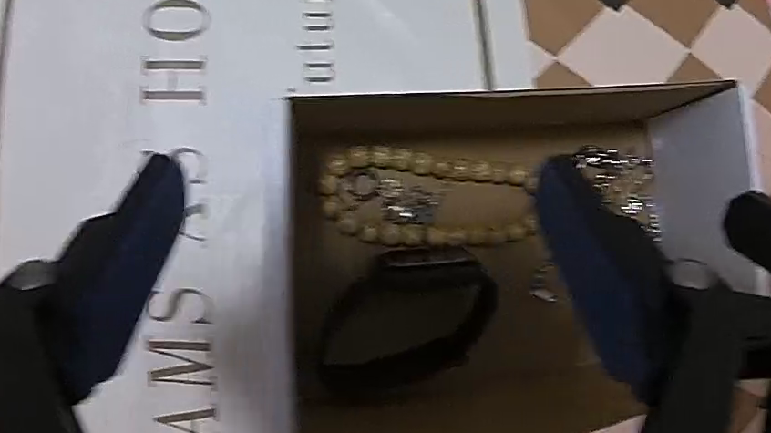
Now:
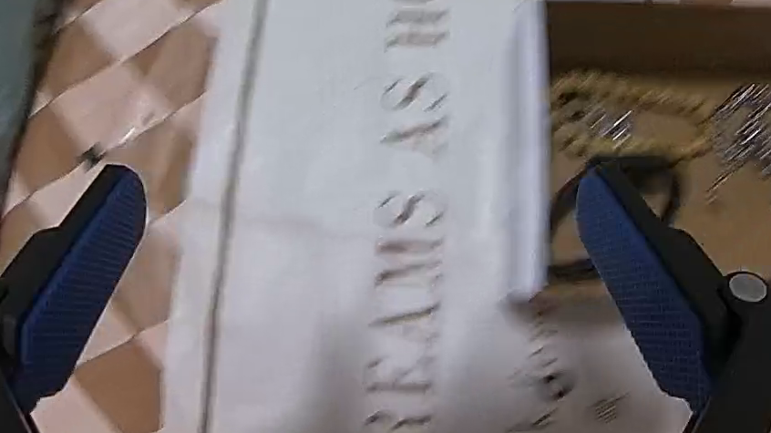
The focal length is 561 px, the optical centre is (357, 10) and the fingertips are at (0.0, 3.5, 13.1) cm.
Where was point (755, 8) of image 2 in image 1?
[606, 88]
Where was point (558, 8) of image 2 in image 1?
[309, 104]
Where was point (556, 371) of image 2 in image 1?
out of view
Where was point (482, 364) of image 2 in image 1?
out of view
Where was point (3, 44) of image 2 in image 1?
out of view
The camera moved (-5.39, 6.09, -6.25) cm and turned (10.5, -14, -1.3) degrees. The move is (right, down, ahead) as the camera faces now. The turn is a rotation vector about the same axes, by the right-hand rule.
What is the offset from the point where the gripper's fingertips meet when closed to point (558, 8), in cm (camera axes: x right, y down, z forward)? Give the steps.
Same point in image 1: (309, 104)
Lens distortion: small
Without the rotation = (309, 104) rotated by (-10.5, 14, 1.3) degrees = (445, 217)
Disparity in y = 217 - 8 = 209 px
Pixels from centre = 217 - 10 = 207 px
Depth = (focal length * move down - pixels from centre * move ahead) / disparity = (561 * 6.09 - 207 * (-6.25)) / 209 = (3416.49 - (-1293.75)) / 209 = 4710.24 / 209 = 22.5 cm
Right of the camera ~ 8.4 cm
Down from the camera ~ -0.1 cm
From the fingertips = (right, down, depth) - fingertips = (8.4, -0.1, 22.5) - (0.0, 3.5, 13.1) = (8.4, -3.6, 9.4) cm
Is that point where the fingertips would close? no
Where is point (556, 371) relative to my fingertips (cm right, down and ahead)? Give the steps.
Same point in image 1: out of view, so can't triangulate
Depth by eye ~ 19.6 cm
Right of the camera ~ 8.7 cm
Down from the camera ~ 15.7 cm
From the fingertips = (right, down, depth) - fingertips = (8.7, 15.7, 19.6) - (0.0, 3.5, 13.1) = (8.7, 12.2, 6.5) cm
Is that point where the fingertips would close? no
